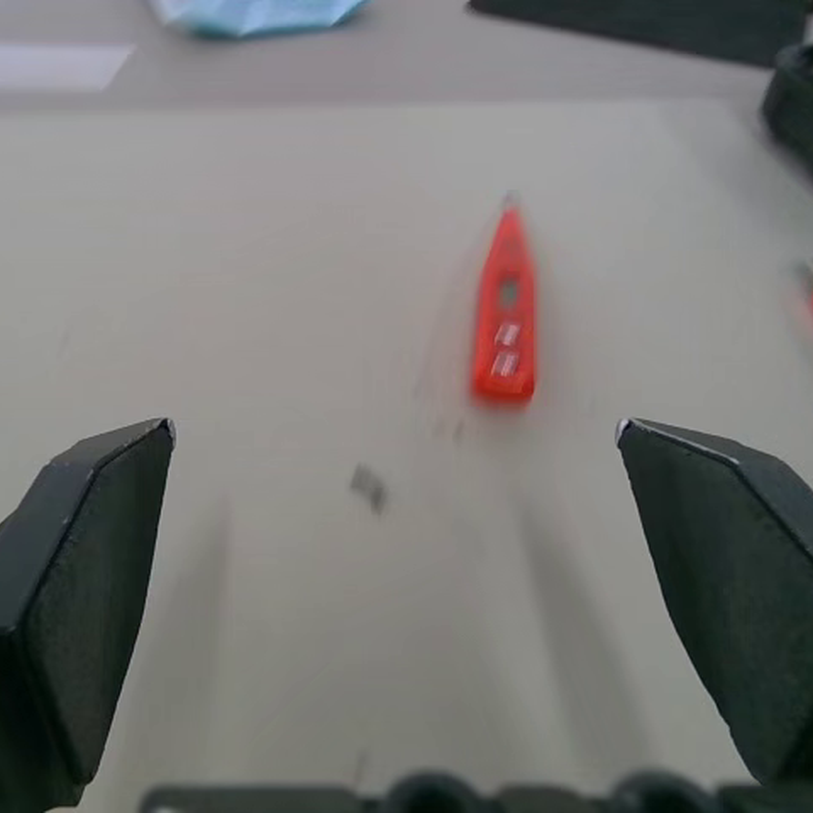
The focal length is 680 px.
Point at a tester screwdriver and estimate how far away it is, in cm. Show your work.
Position in the image: (502, 314)
Opposite edges: (476, 301), (536, 301)
Apparent size = 536 - 476 = 60 px
Real size ~ 1.8 cm
Distance from the camera = focal length * real size / apparent size = 680 * 1.8 / 60 = 20.4 cm
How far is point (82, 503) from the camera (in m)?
0.071
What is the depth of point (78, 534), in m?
0.068
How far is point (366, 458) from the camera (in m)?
0.176
